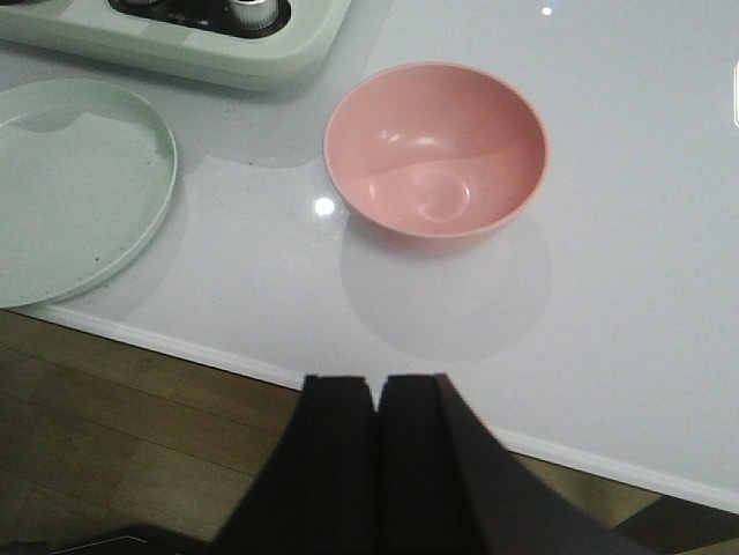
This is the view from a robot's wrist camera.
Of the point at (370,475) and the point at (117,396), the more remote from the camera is the point at (117,396).
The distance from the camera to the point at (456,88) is 0.37 m.
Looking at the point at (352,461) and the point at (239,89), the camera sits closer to the point at (352,461).
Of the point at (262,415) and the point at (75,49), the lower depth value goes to the point at (75,49).
